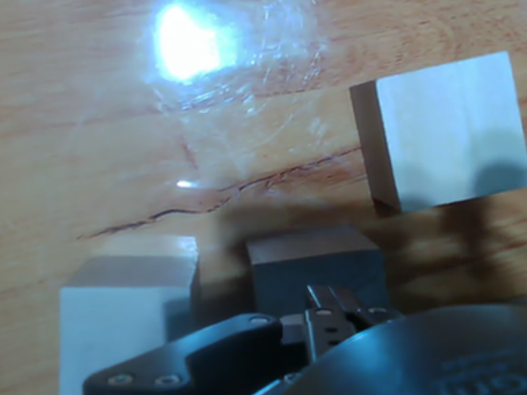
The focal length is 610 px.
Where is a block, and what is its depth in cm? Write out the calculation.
Location: (439, 120)
Endpoints: (428, 69), (456, 200)
Span in pixels = √((456 − 428)² + (200 − 69)²) = 134 px
Actual span ≈ 5.9 cm
Depth = focal length × actual span ÷ span in pixels = 610 × 5.9 ÷ 134 = 26.9 cm
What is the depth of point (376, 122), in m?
0.282
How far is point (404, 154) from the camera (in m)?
0.270
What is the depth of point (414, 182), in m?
0.271
